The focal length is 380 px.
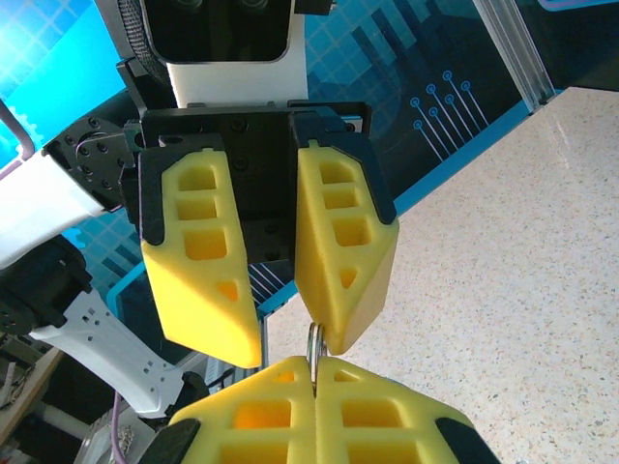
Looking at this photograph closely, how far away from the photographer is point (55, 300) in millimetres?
394

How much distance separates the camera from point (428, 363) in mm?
453

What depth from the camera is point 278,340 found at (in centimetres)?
69.7

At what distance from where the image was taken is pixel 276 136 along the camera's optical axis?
141mm

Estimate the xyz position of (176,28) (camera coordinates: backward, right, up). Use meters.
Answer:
(-0.115, -0.041, 0.064)

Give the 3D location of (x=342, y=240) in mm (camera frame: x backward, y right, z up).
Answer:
(-112, 9, -1)

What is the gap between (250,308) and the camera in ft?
0.296

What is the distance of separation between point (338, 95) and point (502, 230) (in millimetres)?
371

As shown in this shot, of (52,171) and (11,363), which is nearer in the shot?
(52,171)

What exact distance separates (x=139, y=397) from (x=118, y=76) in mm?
511

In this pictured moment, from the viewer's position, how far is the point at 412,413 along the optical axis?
0.064m

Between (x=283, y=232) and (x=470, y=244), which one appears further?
(x=470, y=244)

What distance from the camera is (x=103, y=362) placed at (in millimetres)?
449

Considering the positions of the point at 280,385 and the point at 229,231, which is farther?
the point at 229,231

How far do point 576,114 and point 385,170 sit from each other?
325 mm

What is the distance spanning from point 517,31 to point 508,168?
9.99 inches

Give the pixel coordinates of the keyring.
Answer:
(313, 340)

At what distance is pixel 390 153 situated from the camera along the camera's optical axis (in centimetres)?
74.9
